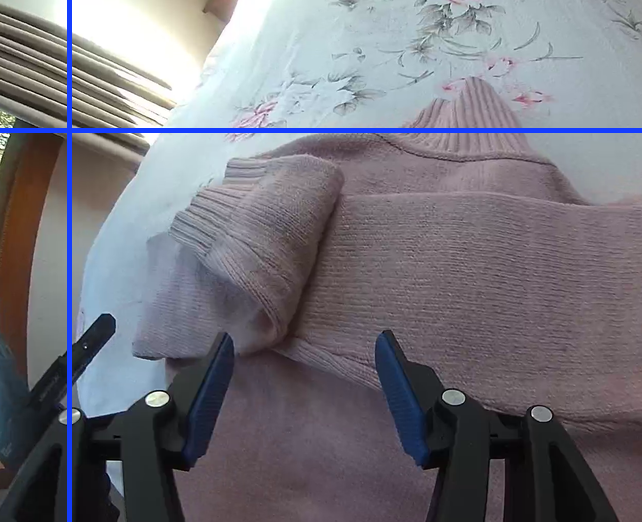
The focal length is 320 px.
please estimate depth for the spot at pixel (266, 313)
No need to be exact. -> around 0.18 m
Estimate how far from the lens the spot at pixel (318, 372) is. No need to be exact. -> around 0.18 m
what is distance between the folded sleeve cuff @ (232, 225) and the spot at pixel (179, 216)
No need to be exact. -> around 0.07 m
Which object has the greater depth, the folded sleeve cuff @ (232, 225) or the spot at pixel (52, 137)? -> the spot at pixel (52, 137)
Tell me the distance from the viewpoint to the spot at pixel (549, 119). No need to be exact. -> around 0.24 m
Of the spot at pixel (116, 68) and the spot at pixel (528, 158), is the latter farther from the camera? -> no
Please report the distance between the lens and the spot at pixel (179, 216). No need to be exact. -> around 0.24 m
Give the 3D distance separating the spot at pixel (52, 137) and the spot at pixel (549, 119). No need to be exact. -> around 1.28 m
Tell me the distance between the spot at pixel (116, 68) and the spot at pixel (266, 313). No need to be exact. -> around 1.10 m
